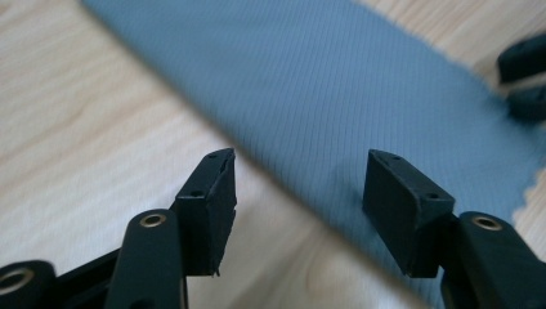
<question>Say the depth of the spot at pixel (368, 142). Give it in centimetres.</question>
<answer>12.9 centimetres</answer>
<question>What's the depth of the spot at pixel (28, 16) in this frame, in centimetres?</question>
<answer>15.9 centimetres</answer>
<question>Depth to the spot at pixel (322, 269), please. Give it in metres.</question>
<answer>0.106 metres</answer>
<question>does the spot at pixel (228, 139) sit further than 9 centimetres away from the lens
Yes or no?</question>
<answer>Yes</answer>
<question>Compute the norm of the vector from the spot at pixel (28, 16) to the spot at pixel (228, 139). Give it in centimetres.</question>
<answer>14.2 centimetres</answer>
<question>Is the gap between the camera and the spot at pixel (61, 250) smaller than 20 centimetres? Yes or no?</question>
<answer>Yes</answer>
